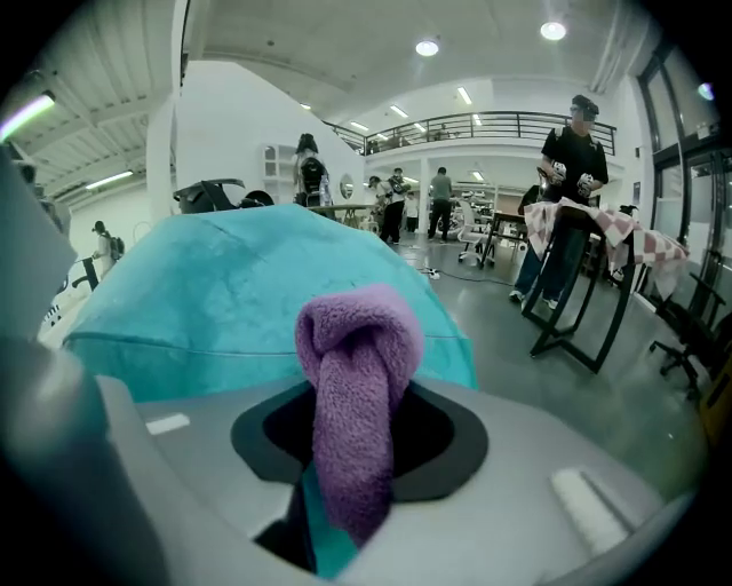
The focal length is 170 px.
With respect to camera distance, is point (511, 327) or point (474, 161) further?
point (474, 161)

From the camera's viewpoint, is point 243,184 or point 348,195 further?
point 348,195

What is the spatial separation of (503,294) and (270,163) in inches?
146.30

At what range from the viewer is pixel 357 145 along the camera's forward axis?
5.433 metres

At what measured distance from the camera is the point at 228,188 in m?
1.281

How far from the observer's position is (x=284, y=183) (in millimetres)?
2649

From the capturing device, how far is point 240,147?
1941 millimetres

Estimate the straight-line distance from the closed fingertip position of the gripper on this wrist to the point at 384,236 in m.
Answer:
3.641

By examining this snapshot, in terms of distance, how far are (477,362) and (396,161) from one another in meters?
6.091

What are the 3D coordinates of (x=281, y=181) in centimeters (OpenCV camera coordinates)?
(-143.1, -186.1, 260.9)

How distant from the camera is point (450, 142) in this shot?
3.561m

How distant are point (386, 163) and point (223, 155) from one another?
4.907 metres

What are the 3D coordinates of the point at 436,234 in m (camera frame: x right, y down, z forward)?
(1.832, -1.339, 4.072)

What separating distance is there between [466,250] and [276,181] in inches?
134.95

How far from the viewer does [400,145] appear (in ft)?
15.963

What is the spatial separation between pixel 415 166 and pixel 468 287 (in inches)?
213.05

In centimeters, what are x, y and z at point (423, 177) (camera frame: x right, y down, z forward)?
(179.6, -325.7, 451.8)

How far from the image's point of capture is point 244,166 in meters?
2.103

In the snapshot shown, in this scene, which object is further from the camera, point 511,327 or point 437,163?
point 437,163

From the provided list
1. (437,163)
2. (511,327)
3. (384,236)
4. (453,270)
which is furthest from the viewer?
(437,163)

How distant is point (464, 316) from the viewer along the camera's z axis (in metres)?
1.098

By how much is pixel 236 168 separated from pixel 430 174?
5.026 m

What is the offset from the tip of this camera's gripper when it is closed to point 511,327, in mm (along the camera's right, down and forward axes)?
(996, 218, 827)

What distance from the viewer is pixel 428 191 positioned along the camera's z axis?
15.163ft

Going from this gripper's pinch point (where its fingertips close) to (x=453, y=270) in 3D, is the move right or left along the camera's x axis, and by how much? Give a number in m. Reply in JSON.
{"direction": "right", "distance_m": 1.085}

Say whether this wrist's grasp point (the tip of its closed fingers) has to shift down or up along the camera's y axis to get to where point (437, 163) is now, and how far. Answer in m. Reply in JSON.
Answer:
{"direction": "up", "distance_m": 3.877}

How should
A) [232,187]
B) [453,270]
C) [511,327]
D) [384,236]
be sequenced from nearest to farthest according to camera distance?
[511,327]
[232,187]
[453,270]
[384,236]
